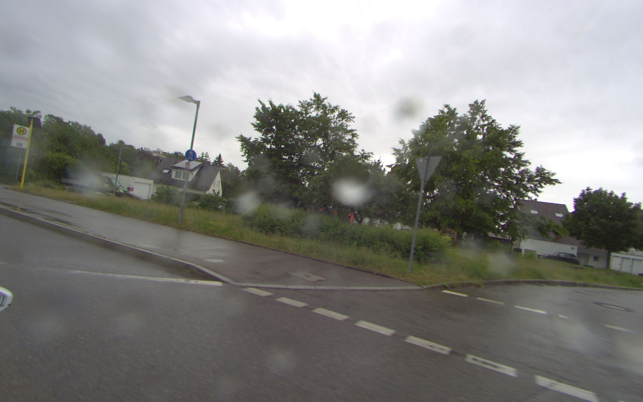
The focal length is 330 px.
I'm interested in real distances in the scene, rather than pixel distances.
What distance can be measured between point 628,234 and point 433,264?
3153 cm

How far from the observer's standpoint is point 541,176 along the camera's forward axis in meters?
19.0

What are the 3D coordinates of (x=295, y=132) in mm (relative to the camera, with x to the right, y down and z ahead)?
(-1739, -4766, 21039)

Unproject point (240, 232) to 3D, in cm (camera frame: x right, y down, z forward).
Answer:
(-267, 73, 1077)

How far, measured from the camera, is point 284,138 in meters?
21.5

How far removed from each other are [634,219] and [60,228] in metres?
39.5

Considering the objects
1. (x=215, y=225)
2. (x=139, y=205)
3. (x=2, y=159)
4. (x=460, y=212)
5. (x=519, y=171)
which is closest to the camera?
(x=215, y=225)

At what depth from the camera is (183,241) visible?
8.33 metres

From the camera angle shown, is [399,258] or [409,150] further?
[409,150]

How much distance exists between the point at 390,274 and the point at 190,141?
844 cm

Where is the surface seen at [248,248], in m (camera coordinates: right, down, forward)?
(-1.97, 0.97, 8.72)

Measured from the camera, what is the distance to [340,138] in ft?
65.8

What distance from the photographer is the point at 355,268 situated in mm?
8271

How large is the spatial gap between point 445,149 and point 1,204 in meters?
19.6

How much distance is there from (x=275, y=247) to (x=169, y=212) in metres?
5.90

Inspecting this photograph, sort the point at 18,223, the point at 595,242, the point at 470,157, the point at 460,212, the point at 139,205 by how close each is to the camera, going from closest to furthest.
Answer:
1. the point at 18,223
2. the point at 139,205
3. the point at 470,157
4. the point at 460,212
5. the point at 595,242

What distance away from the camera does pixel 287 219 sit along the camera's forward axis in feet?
38.0

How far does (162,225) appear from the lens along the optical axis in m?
10.9

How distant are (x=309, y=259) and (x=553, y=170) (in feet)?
54.6

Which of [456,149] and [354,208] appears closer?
[354,208]

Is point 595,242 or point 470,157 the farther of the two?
point 595,242

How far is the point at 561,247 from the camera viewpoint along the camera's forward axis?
136ft

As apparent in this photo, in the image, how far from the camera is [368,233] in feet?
34.2
